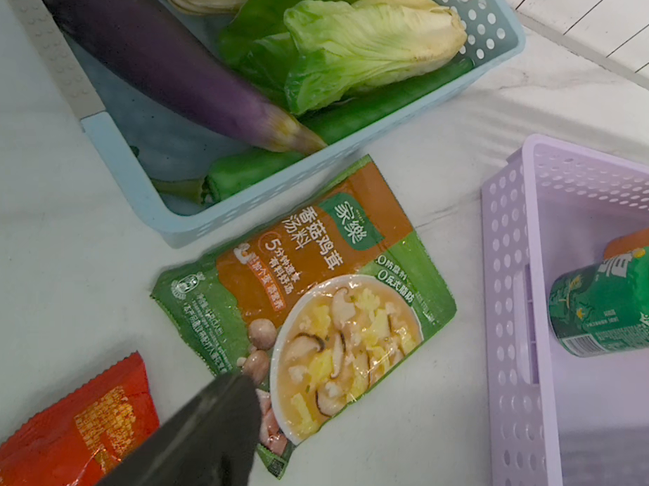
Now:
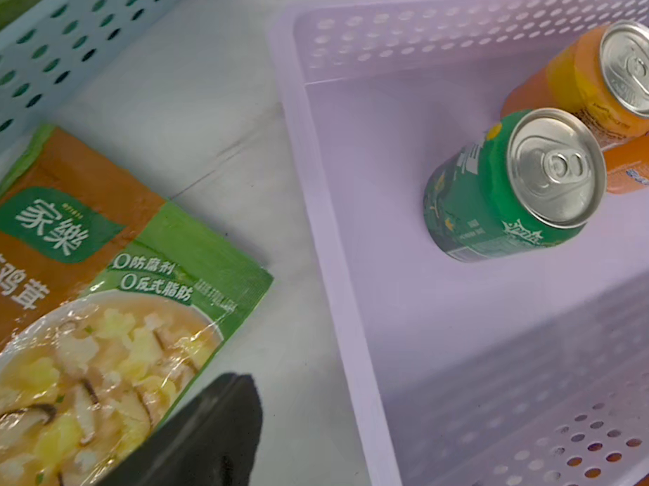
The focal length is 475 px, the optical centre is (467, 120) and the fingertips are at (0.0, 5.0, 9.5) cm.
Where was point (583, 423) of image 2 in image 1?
out of view
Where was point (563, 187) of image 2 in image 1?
out of view
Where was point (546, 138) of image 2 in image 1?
out of view
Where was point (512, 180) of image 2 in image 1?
out of view
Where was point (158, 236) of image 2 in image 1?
[401, 252]
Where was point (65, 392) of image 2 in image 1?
[330, 336]
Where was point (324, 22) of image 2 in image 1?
[541, 153]
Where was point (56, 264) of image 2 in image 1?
[348, 246]
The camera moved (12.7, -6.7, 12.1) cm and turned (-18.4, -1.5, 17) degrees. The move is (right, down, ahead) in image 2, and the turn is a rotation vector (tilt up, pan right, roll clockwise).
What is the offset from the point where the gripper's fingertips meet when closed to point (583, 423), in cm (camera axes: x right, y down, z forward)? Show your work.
Match in image 1: out of view, so can't triangulate
Depth by eye: about 29.0 cm
Right of the camera: about 7.0 cm
Down from the camera: about 17.4 cm
From the fingertips = (right, down, depth) - fingertips = (7.0, 17.4, 29.0) - (0.0, 5.0, 9.5) = (7.0, 12.4, 19.5) cm
Between the fingers? no
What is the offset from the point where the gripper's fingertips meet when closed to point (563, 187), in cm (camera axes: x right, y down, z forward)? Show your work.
Match in image 1: out of view, so can't triangulate
Depth by eye: about 22.3 cm
Right of the camera = (x - centre x) * depth / focal length = (563 - 467) * 22.3 / 475 = 4.5 cm
Down from the camera = (y - centre y) * depth / focal length = (187 - 120) * 22.3 / 475 = 3.1 cm
From the fingertips = (right, down, depth) - fingertips = (4.5, 3.1, 22.3) - (0.0, 5.0, 9.5) = (4.5, -1.9, 12.8) cm
Between the fingers? no
